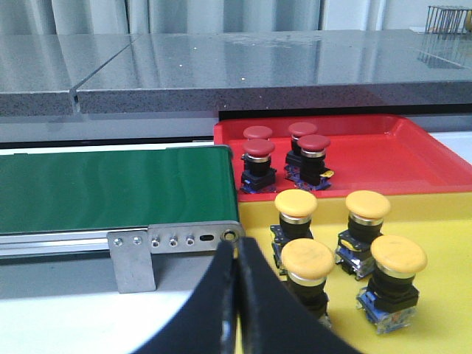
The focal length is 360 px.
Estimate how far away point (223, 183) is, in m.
0.362
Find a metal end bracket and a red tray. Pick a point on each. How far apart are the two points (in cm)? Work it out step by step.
Metal end bracket: at (133, 257), depth ≈ 31.2 cm
Red tray: at (383, 158), depth ≈ 55.3 cm
Gap in the image plane ≈ 32.7 cm
Depth gap = 55.3 - 31.2 = 24.1 cm
Distance = sqrt(gap in the image plane^2 + depth gap^2) = sqrt(32.7^2 + 24.1^2) = 40.6 cm
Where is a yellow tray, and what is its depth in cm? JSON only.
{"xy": [442, 243], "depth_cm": 38.1}
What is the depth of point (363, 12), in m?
1.140
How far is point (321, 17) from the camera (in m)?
1.173
